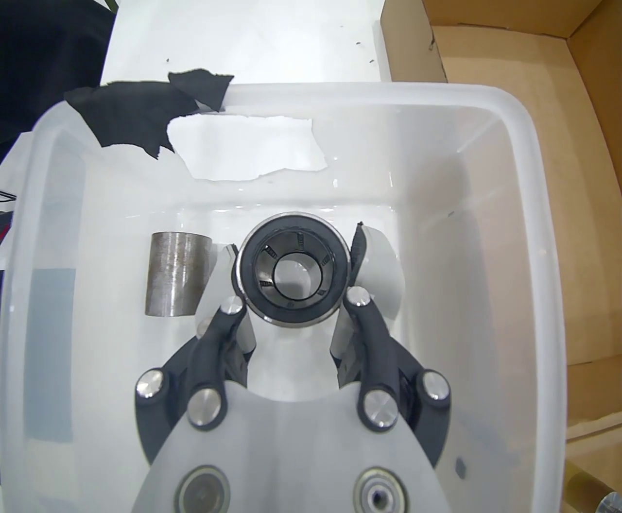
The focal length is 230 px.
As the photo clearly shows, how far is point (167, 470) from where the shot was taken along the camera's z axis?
45mm

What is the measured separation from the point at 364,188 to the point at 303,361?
12.6 centimetres

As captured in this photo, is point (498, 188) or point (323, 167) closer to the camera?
point (498, 188)

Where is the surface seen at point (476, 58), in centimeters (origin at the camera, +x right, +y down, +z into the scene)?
(15.7, -17.1, 19.3)

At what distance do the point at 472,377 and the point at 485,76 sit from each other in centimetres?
24.5

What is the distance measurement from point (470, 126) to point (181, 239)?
158 millimetres

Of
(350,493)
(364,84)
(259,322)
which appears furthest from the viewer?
(259,322)

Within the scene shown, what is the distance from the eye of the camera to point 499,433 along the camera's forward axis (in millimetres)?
86

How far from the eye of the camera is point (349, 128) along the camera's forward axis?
9.9 centimetres

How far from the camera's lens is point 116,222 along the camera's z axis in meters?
0.131

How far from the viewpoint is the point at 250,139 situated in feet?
0.620

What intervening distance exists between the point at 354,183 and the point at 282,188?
0.157ft

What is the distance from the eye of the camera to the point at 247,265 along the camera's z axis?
0.105m

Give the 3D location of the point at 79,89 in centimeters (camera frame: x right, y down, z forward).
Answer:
(-8.7, -6.1, 8.3)

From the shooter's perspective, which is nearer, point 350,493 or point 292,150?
point 350,493

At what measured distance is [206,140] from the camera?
0.623 ft

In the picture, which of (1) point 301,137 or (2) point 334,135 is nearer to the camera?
(2) point 334,135

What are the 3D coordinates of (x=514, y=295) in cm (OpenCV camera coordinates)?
(7.9, 1.8, 8.2)

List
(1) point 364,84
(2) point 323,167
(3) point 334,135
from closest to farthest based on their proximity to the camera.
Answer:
(1) point 364,84 < (3) point 334,135 < (2) point 323,167

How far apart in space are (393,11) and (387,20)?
0.017m

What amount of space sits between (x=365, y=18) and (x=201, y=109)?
0.740 ft

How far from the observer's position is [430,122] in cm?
9.4

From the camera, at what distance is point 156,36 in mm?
211
